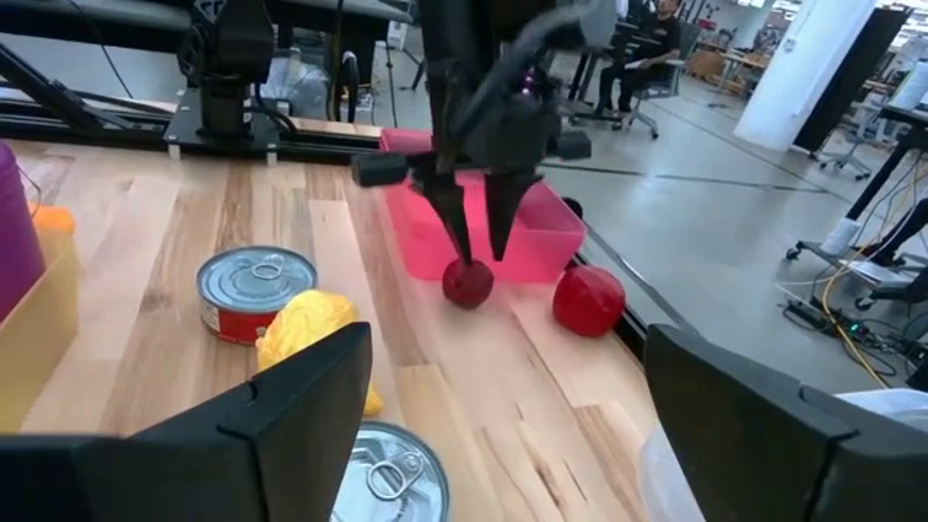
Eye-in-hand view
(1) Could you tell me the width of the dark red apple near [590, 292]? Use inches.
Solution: Somewhere near 2.4 inches.
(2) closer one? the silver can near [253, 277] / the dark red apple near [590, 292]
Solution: The silver can is nearer.
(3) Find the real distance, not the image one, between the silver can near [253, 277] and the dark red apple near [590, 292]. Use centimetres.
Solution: 28.0 centimetres or so.
